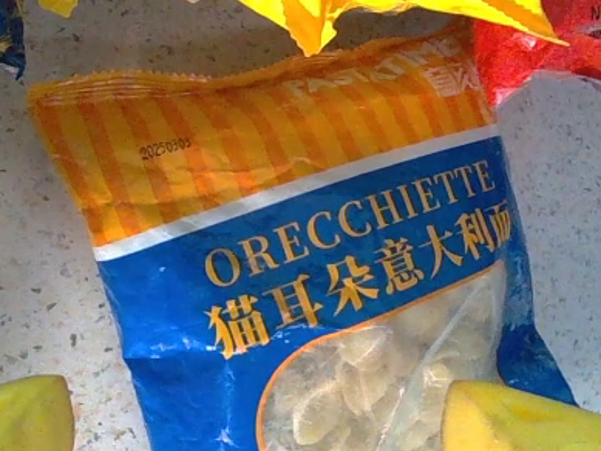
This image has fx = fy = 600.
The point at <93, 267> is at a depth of 214 mm.
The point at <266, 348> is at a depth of 183 mm.
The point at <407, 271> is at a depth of 196 mm.
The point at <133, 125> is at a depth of 183 mm.
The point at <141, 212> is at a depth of 178 mm.
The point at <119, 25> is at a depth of 226 mm.
